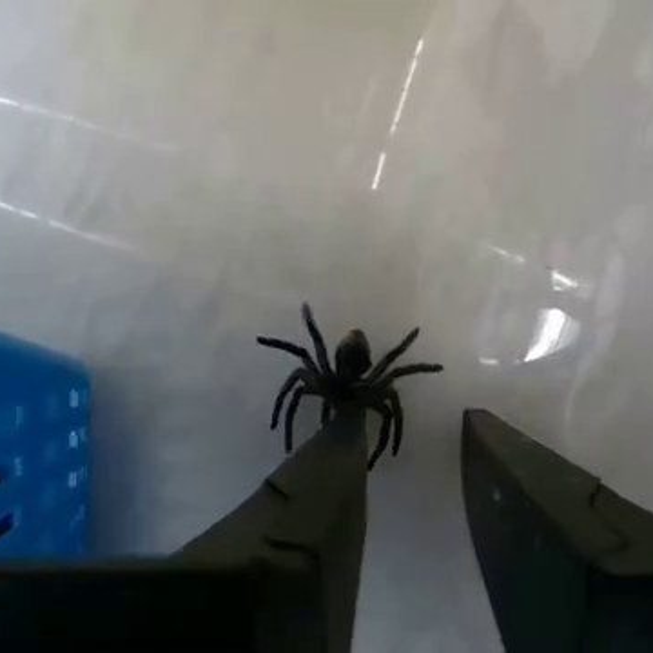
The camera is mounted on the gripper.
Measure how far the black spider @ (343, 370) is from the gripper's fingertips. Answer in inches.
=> 0.7 in away.
